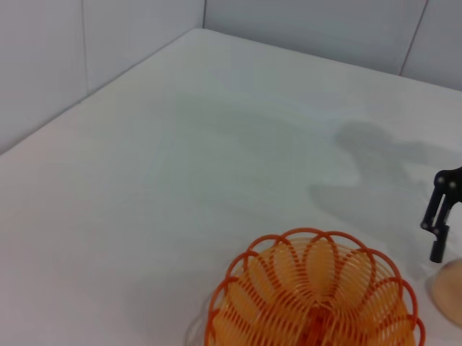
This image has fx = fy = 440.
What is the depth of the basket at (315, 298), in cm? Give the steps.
Real size ≈ 14.2 cm
Edge pixels: (217, 286), (411, 286)
Size in pixels = 411 - 217 = 194 px
Depth = focal length × real size / size in pixels = 440 × 14.2 / 194 = 32.2 cm
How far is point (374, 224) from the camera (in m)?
0.447
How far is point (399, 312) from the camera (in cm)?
31.5
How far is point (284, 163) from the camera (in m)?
0.513
